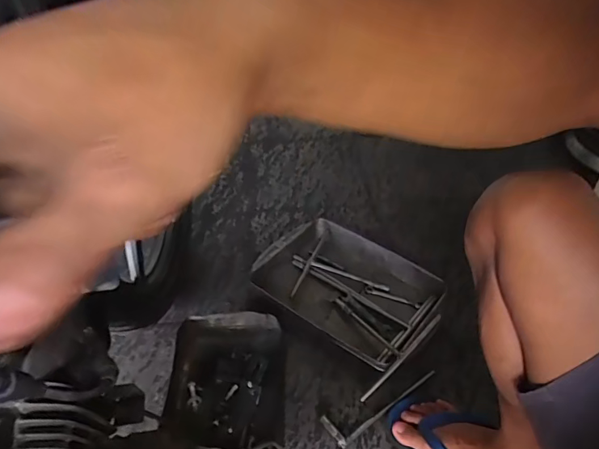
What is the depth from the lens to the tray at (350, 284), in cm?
86.3
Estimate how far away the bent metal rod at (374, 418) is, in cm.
73.2
